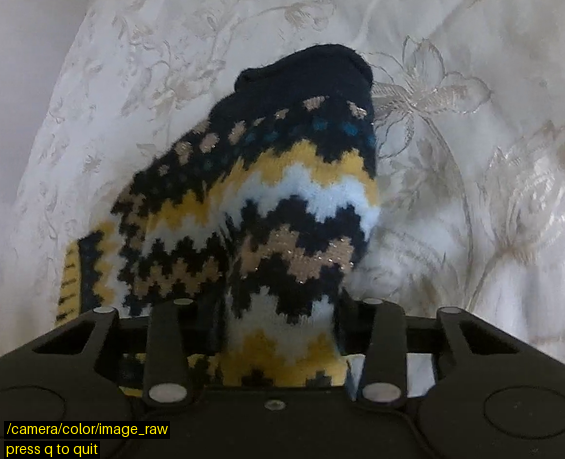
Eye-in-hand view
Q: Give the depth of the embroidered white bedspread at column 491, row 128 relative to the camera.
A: 128 mm
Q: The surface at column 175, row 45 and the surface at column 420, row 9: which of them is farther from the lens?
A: the surface at column 175, row 45
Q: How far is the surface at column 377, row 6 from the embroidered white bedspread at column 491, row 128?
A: 102 mm
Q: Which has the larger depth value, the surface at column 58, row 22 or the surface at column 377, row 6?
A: the surface at column 58, row 22
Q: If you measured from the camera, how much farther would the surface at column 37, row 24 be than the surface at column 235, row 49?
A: 794 mm
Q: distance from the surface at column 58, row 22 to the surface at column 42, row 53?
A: 156 mm
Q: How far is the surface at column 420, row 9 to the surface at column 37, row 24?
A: 1558 mm
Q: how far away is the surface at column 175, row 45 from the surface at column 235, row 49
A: 96 mm
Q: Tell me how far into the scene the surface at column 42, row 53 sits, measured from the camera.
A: 1093 mm
